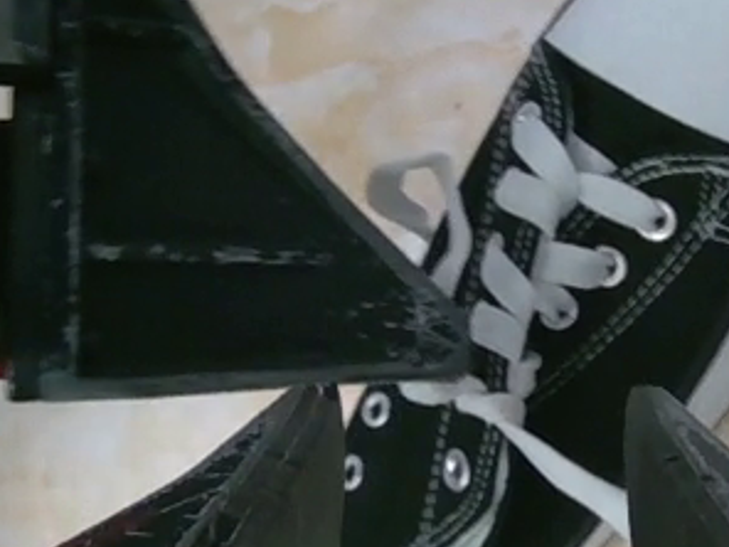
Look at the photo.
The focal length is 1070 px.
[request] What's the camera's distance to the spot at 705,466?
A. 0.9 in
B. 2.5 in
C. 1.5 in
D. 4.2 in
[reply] D
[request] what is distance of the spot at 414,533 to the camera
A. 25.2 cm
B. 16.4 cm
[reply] A
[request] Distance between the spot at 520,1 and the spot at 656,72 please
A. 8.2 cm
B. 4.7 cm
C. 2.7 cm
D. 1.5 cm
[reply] A
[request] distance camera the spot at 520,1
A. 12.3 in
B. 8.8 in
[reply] A
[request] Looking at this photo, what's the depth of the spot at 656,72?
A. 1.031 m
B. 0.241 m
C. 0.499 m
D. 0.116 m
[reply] B
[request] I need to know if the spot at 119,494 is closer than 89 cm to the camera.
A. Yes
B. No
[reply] A
